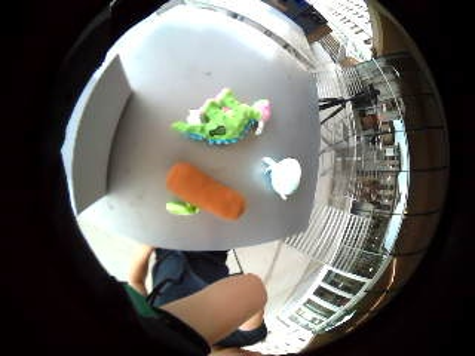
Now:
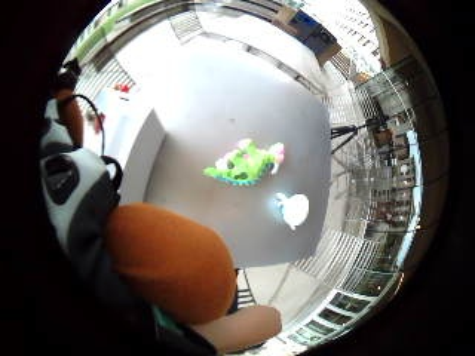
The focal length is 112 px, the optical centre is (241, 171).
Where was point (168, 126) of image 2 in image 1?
[135, 84]
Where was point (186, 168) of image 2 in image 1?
[153, 128]
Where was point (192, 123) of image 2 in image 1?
[162, 80]
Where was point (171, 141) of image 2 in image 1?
[138, 101]
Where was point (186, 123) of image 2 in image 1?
[156, 80]
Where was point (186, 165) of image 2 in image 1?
[153, 124]
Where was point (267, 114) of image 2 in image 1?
[250, 72]
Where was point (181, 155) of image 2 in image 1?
[148, 113]
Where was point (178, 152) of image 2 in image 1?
[145, 110]
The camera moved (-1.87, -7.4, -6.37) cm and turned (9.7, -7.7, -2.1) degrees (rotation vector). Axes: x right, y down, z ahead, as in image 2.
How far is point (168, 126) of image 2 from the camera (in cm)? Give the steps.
Match in image 1: (135, 84)
Lens distortion: too large to triangulate
Depth by eye: about 35.4 cm
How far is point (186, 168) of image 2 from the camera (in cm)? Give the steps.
Match in image 1: (153, 128)
Lens distortion: too large to triangulate
Depth by eye: about 36.4 cm
